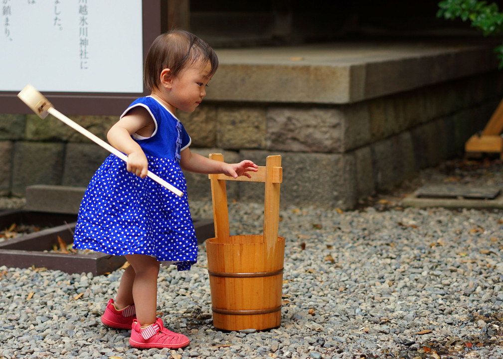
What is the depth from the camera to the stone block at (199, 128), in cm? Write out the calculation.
Edges: (201, 104), (201, 147)
Real size parallel to the image plane ≈ 31.3 cm
Apparent size = 147 − 104 = 43 px
Focal length ≈ 1240 px
Depth = focal length × real size / apparent size = 1240 × 31.3 / 43 = 902.6 cm
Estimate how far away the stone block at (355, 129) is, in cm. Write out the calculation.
Edges: (356, 103), (356, 147)
Real size parallel to the image plane ≈ 31.7 cm
Apparent size = 147 − 103 = 44 px
Depth = focal length × real size / apparent size = 1240 × 31.7 / 44 = 893.4 cm
